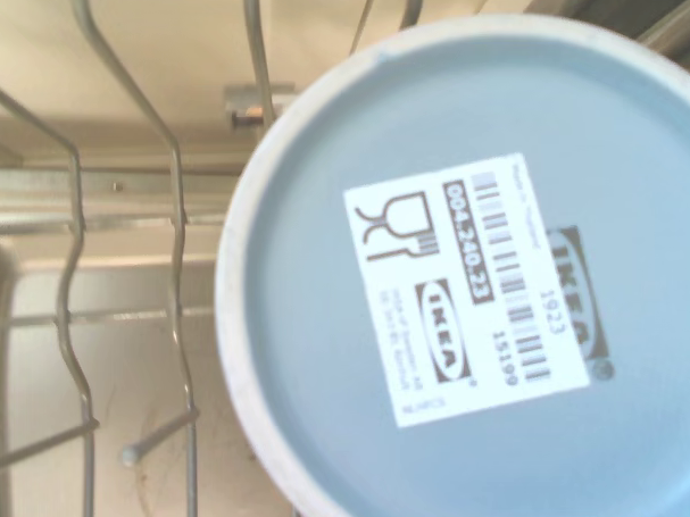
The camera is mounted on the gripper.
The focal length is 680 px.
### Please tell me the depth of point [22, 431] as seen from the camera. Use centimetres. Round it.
Around 48 cm

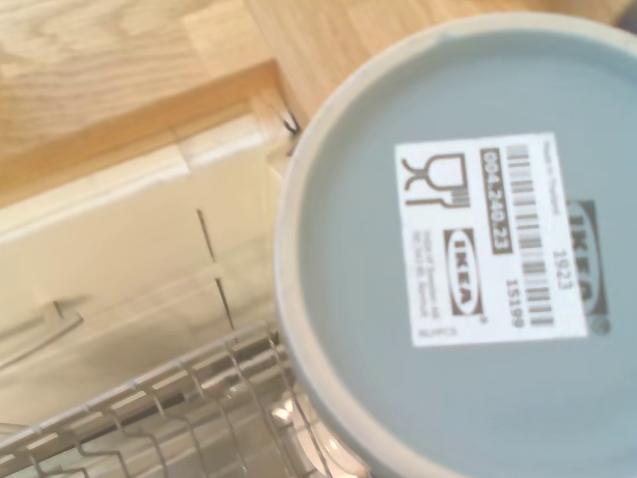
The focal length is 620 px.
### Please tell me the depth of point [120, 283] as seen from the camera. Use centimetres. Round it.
Around 47 cm

